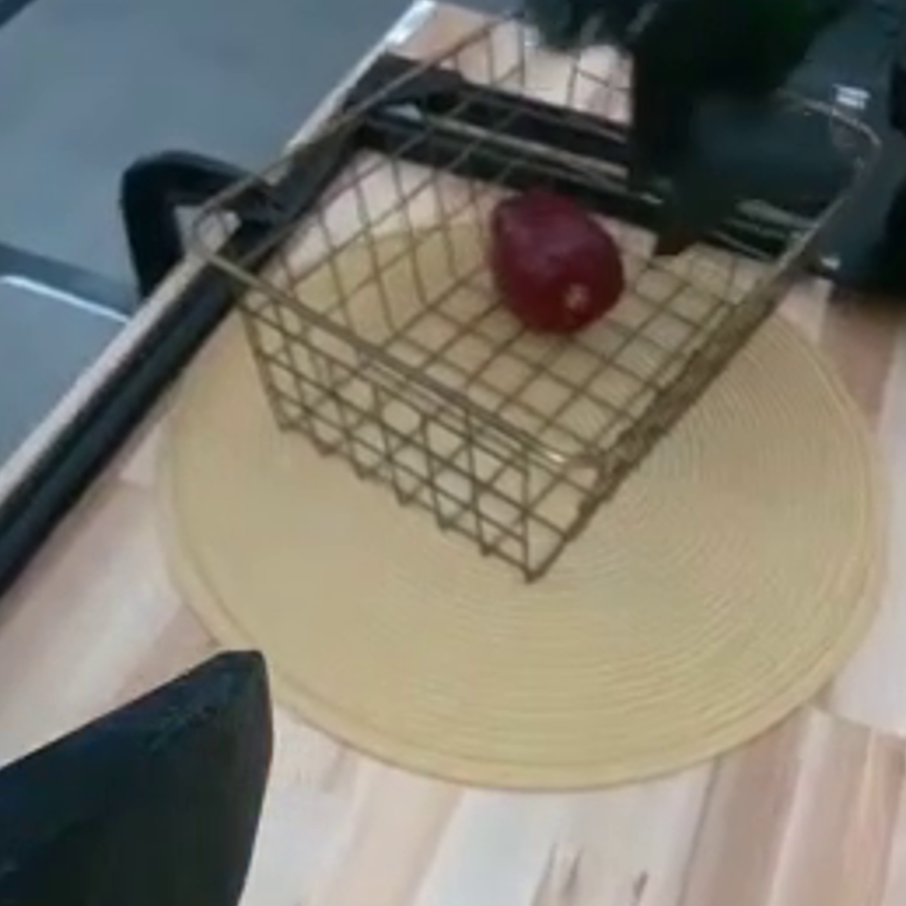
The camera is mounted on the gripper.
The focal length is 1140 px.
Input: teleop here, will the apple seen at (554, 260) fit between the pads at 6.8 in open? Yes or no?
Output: yes
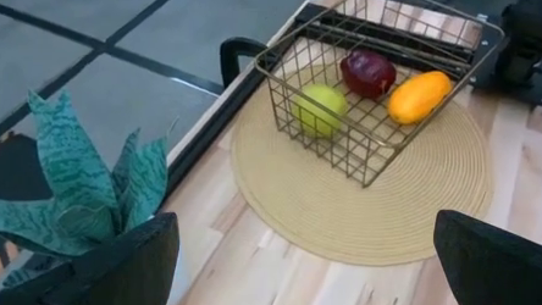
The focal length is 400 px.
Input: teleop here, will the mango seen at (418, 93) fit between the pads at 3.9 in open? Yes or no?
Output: yes
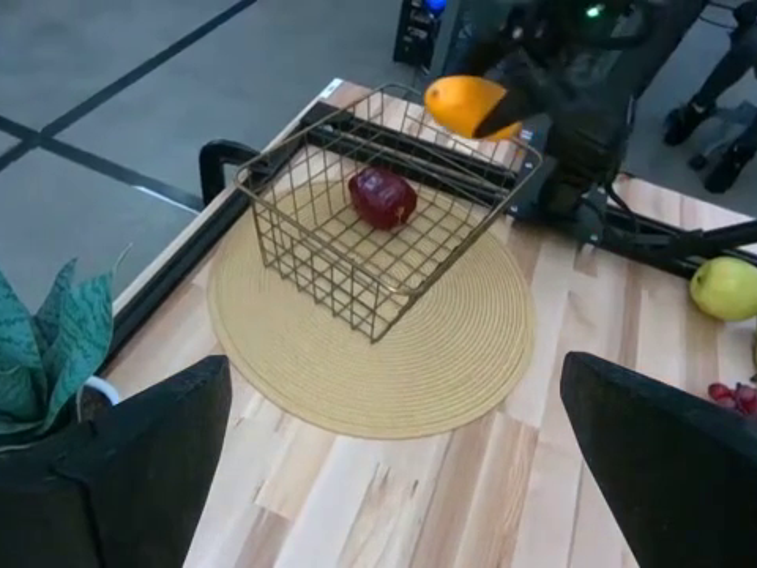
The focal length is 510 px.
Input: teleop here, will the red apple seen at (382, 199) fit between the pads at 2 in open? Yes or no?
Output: no
